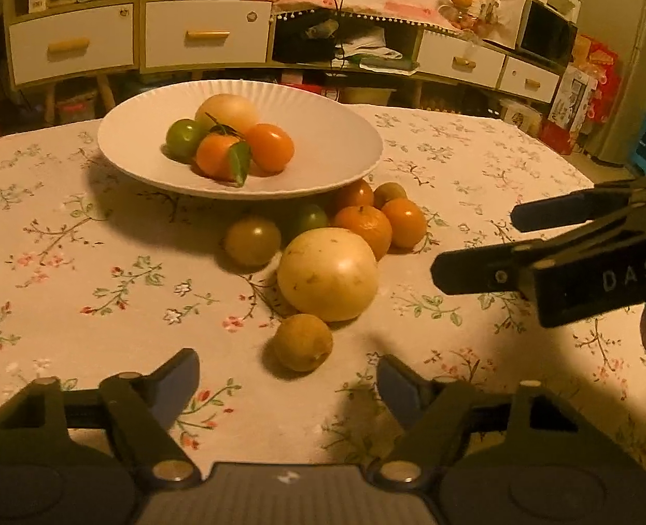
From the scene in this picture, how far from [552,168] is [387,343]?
0.434 meters

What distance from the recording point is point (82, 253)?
7.67 inches

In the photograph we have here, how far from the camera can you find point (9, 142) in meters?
0.278

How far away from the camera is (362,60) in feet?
3.776

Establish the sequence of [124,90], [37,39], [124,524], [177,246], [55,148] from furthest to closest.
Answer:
[124,90], [37,39], [55,148], [177,246], [124,524]

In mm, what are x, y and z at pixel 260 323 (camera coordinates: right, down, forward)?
(-31, 30, 186)

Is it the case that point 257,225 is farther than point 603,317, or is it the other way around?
point 603,317

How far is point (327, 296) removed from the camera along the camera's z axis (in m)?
0.179

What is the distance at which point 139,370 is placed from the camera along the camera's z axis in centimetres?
15.0

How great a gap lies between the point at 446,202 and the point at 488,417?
0.250 metres

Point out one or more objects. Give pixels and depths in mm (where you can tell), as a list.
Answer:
- white plate [326,164]: 282 mm
- small brown-yellow fruit [303,343]: 159 mm
- fridge [632,44]
- big pale yellow fruit [327,275]: 178 mm

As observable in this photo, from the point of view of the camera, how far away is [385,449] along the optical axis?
0.484 ft

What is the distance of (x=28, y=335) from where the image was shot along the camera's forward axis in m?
0.145

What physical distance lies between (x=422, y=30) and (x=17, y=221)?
1.373m

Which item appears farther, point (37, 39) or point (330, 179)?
point (37, 39)

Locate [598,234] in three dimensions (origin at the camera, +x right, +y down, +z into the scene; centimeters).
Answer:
(9.6, -1.0, 10.9)

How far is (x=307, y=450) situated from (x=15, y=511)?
0.394 ft

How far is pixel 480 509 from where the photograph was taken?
0.046 meters
